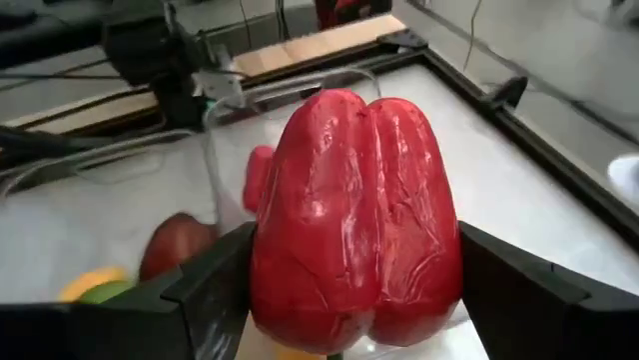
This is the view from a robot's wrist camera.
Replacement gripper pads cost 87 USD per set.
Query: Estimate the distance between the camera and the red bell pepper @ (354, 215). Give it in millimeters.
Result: 84 millimeters
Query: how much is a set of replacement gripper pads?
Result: 87 USD
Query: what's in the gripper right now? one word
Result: Pepper
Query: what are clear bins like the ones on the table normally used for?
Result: They're used to hold and sort loose items.
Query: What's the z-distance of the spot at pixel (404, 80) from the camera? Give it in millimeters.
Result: 495 millimeters
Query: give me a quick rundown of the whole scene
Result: A black gripper is holding a shiny red bell pepper above a white work surface with a dark frame around it. Clear bins sit behind and to the left, with a dark red item and some yellow and green items at the lower left. Black hardware and cables are visible in the background.
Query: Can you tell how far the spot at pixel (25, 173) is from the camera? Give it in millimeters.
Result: 417 millimeters
